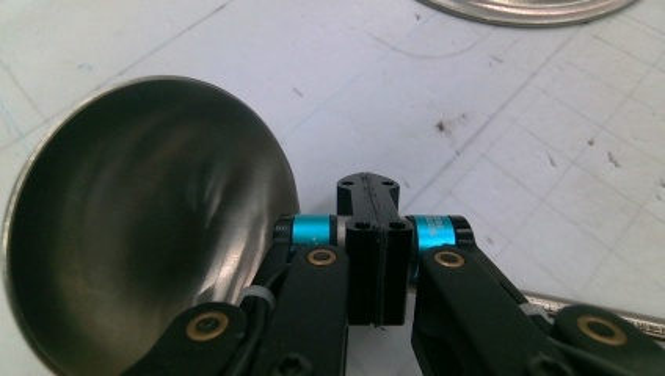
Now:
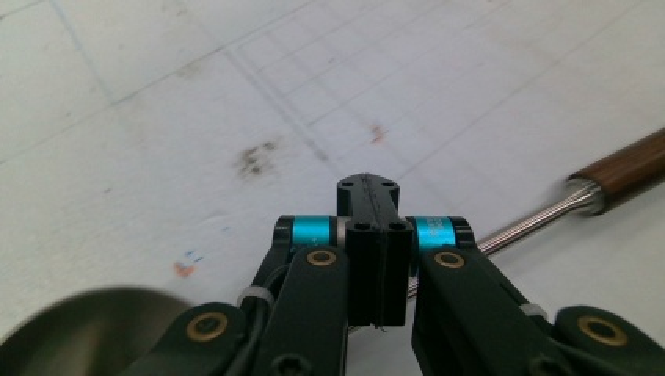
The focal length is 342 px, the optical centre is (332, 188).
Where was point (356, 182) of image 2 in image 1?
on the gripper
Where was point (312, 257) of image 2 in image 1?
on the gripper
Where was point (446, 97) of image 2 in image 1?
out of view
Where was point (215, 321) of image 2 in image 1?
on the gripper
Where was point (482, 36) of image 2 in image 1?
out of view
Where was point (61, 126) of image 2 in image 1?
out of view
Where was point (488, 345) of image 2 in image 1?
on the gripper
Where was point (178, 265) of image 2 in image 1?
out of view
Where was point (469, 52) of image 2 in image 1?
out of view
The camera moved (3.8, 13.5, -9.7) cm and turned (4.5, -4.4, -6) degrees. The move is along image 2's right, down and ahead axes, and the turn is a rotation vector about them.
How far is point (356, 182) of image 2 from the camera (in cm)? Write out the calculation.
Same point in image 1: it moves with the camera, so can't triangulate
Depth by eye ≈ 9.5 cm
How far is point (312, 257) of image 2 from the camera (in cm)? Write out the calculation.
Same point in image 1: it moves with the camera, so can't triangulate
Depth by eye ≈ 6.8 cm
